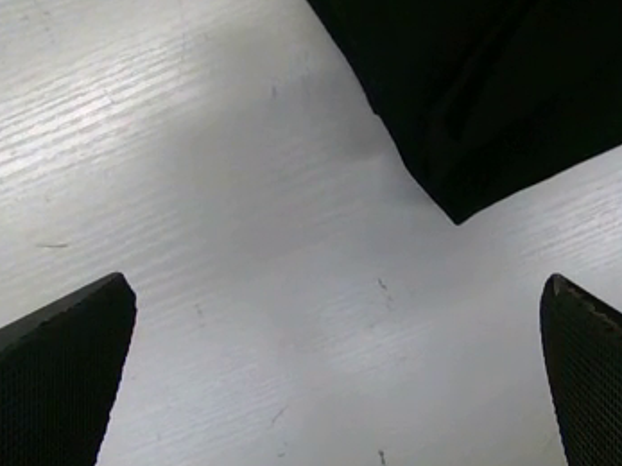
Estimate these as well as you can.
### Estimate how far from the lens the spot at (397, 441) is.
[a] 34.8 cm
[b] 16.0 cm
a

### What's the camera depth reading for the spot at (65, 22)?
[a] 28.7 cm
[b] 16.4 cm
a

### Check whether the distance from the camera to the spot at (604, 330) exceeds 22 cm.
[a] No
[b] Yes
a

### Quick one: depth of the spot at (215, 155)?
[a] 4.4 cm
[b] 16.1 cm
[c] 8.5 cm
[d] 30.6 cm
d

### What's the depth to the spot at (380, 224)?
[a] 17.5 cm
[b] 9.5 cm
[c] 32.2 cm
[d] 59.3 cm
c

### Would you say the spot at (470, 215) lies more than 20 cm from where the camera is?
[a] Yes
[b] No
a

